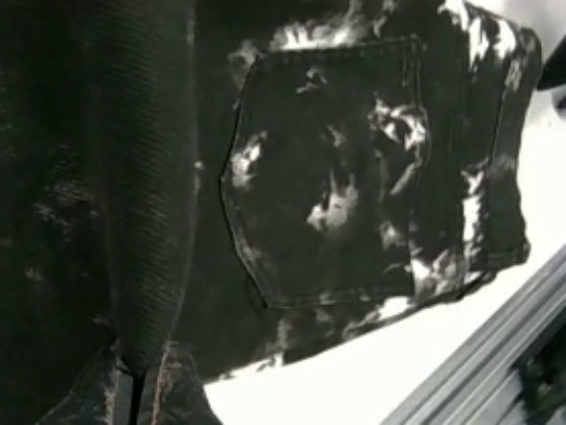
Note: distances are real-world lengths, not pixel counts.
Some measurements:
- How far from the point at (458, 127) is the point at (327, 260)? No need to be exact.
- 6 inches.
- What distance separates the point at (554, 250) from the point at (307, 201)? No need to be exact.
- 14 inches.
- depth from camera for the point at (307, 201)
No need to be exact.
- 17 inches.
